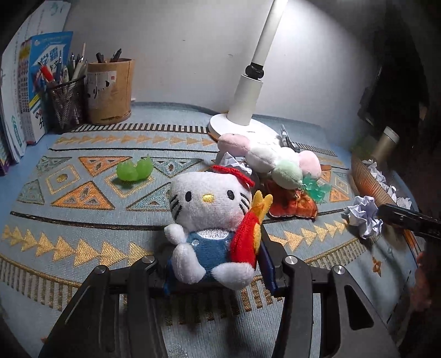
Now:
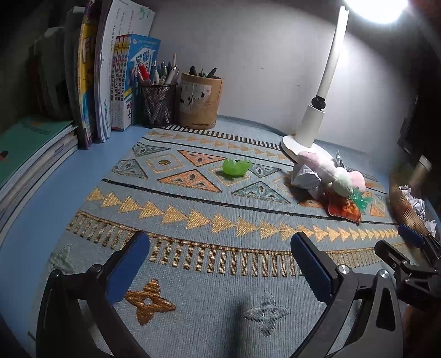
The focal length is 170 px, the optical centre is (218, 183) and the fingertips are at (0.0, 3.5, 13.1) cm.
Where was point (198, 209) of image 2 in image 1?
[85, 238]
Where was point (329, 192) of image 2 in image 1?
[270, 184]
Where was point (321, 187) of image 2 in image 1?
[257, 179]
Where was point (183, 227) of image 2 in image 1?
[71, 264]
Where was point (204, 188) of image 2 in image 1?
[95, 207]
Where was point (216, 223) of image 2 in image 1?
[104, 256]
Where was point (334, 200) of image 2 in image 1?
[277, 195]
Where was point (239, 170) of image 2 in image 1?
[135, 174]
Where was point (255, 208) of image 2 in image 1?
[155, 226]
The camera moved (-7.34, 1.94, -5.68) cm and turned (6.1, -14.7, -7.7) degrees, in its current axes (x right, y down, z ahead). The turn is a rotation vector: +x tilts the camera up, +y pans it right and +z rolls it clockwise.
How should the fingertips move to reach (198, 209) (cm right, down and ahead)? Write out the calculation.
In image 1: (85, 238)
Lens distortion: too large to triangulate
Estimated depth ≈ 19.5 cm
Right of the camera = (x - centre x) × depth / focal length = (198 - 218) × 19.5 / 170 = -2.3 cm
Down from the camera = (y - centre y) × depth / focal length = (209 - 183) × 19.5 / 170 = 3.0 cm
Offset = (right, down, depth) - fingertips = (-2.3, 3.0, 19.5) - (0.0, 3.5, 13.1) = (-2.3, -0.5, 6.4) cm
Would the fingertips close on that exact spot? no
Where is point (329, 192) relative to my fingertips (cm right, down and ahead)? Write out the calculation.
In image 1: (270, 184)
Lens distortion: too large to triangulate
Estimated depth ≈ 23.4 cm
Right of the camera ≈ 18.2 cm
Down from the camera ≈ 1.4 cm
Offset = (right, down, depth) - fingertips = (18.2, 1.4, 23.4) - (0.0, 3.5, 13.1) = (18.2, -2.1, 10.3) cm
Would the fingertips close on that exact spot? no
